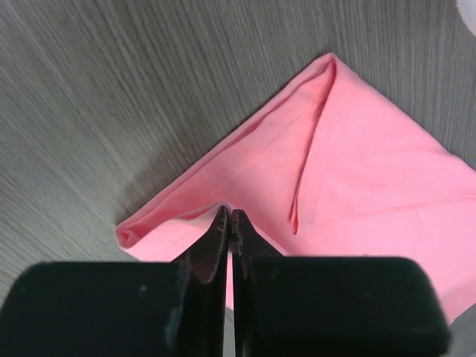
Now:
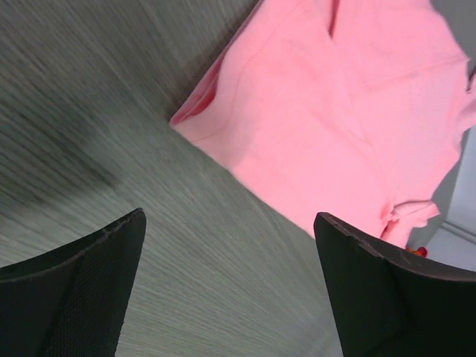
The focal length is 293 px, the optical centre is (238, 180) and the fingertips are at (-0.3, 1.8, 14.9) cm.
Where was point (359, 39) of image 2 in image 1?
[341, 174]
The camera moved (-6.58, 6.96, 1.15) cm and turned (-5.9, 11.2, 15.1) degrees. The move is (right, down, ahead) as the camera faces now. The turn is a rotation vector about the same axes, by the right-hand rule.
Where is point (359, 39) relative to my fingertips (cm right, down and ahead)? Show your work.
In image 1: (341, 174)
Lens distortion: small
With the camera's turn undone = (341, 174) rotated by (5.9, -11.2, -15.1) degrees = (273, 126)
Shift in y = 126 - 39 = 87 px
Pixels from centre = 126 - 180 = -54 px
Depth = (focal length * move down - pixels from centre * move ahead) / shift = (293 * 6.96 - (-54) * 1.15) / 87 = (2039.28 - (-62.1)) / 87 = 2101.38 / 87 = 24.2 cm
Right of the camera: about 10.1 cm
Down from the camera: about -11.7 cm
From the fingertips = (right, down, depth) - fingertips = (10.1, -11.7, 24.2) - (-0.3, 1.8, 14.9) = (10.4, -13.5, 9.3) cm
If I closed now, would that point be between the fingertips? no
